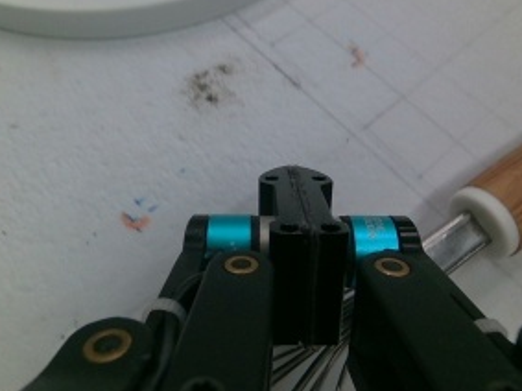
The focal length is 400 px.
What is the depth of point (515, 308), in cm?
11.0
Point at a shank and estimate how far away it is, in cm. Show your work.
Pixel: (452, 236)
Edges: (443, 227), (467, 257)
Size in pixels = sqrt((467 - 443)**2 + (257 - 227)**2) = 38 px
Actual size ~ 1.1 cm
Depth = focal length * actual size / size in pixels = 400 * 1.1 / 38 = 11.6 cm
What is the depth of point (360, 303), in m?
0.069
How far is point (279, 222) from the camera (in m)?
0.077
